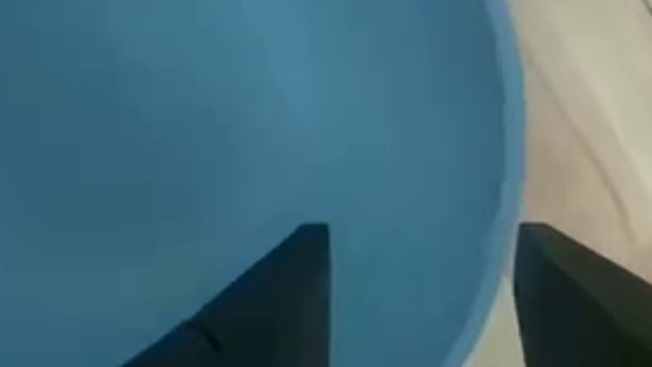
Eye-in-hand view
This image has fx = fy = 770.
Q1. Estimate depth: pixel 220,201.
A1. Maybe 167 millimeters.

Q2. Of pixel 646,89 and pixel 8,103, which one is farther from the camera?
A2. Pixel 646,89 is deeper.

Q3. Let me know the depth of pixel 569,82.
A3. Close to 183 millimeters.

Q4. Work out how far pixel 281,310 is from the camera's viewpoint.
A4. Depth: 77 millimeters.

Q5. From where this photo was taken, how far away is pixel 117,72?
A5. It's roughly 158 millimeters from the lens.

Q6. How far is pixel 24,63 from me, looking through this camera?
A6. 156 millimeters, roughly.

